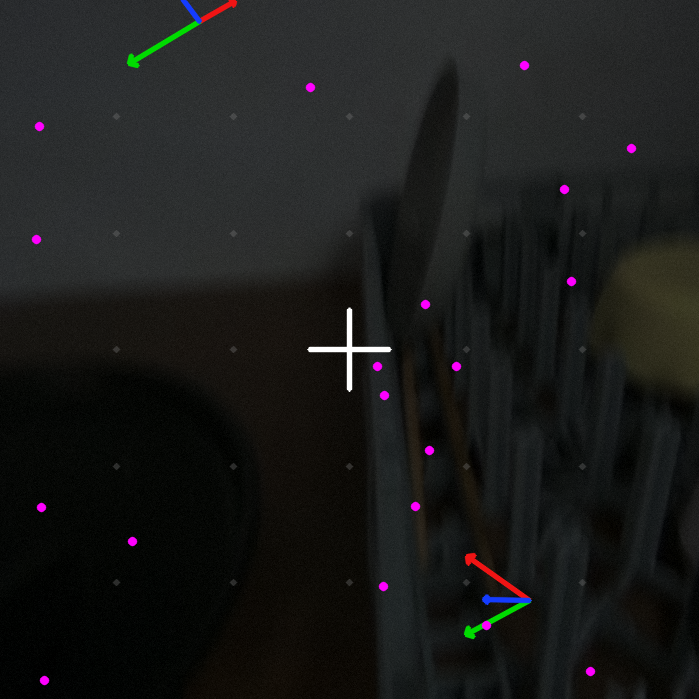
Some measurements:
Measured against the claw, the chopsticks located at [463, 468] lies right.
